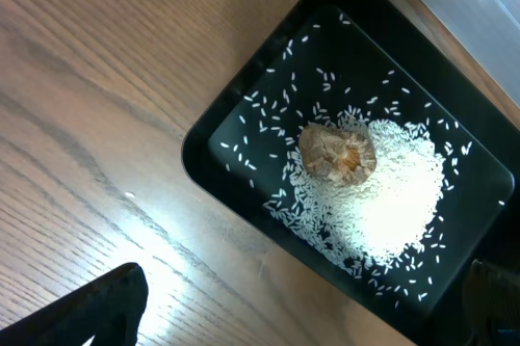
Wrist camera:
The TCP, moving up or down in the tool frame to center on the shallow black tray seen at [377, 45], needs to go 34 millimetres up.
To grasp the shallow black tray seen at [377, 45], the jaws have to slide right.
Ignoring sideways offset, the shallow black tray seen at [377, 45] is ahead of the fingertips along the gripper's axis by 225 millimetres.
